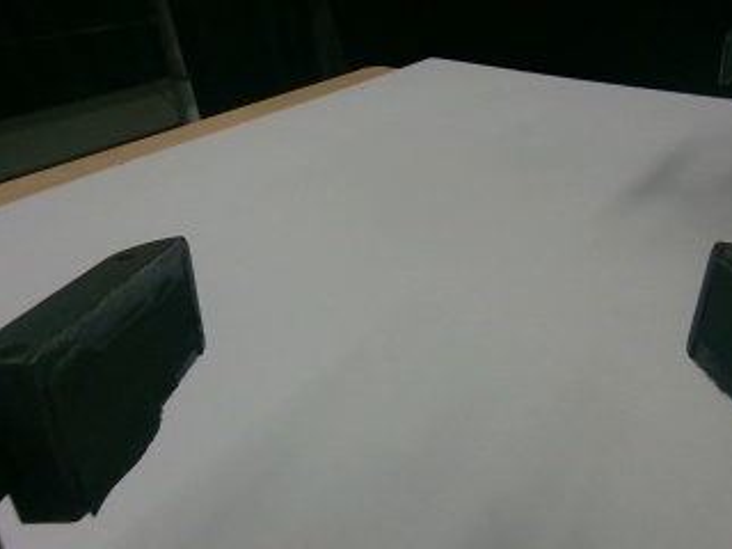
**Question:** The point at (605, 444) to the bare white sheet at pixel (417, 229), how far?
**Answer:** 161 millimetres.

**Question:** what depth is the bare white sheet at pixel (417, 229) at
**Answer:** 290 millimetres.

**Question:** What distance separates the point at (106, 364) from the point at (216, 351)?
**Answer:** 155 millimetres.

